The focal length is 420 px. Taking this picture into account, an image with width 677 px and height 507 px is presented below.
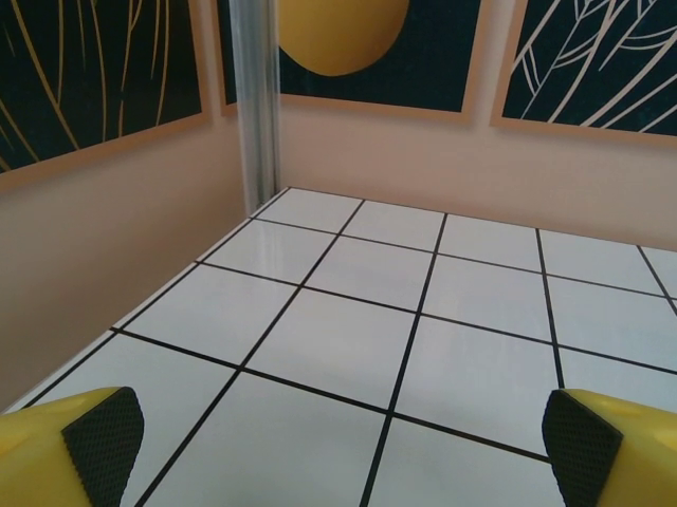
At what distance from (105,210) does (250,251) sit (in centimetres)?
12.9

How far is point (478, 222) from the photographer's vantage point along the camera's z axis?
472 millimetres

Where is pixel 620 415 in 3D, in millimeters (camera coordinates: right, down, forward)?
(52, 29, 75)

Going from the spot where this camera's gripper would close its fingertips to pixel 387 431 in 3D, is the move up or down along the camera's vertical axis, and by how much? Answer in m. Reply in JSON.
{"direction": "down", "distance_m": 0.065}

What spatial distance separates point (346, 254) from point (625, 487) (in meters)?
0.341

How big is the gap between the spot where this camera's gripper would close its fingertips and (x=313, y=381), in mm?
179

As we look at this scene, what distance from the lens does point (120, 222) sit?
34.3 cm

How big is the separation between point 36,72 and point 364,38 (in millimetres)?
304

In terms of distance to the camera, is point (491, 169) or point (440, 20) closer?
point (440, 20)

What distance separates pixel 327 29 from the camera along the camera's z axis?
0.448m

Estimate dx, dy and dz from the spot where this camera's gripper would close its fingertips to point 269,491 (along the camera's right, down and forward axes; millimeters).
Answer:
(-34, 82, 110)

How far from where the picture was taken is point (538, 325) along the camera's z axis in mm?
319

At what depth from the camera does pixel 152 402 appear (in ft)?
0.811

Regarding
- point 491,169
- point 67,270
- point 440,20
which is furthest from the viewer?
point 491,169

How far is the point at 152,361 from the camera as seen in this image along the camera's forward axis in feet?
0.905

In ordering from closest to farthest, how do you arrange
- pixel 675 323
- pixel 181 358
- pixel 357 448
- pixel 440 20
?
pixel 357 448, pixel 181 358, pixel 675 323, pixel 440 20

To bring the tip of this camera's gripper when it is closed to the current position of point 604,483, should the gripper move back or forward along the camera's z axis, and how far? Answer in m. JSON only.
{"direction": "back", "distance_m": 0.020}

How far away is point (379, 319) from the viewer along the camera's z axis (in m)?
0.321

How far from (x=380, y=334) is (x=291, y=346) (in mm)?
66

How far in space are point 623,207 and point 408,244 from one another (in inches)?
9.09

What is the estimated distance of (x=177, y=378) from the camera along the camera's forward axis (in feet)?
0.866

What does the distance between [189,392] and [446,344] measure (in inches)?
6.91

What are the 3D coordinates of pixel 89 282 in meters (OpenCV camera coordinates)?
(-0.189, 0.020, 0.318)

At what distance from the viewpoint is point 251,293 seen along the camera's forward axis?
345mm

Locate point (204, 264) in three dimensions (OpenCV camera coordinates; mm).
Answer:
(-120, 8, 380)

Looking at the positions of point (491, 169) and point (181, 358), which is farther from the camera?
point (491, 169)
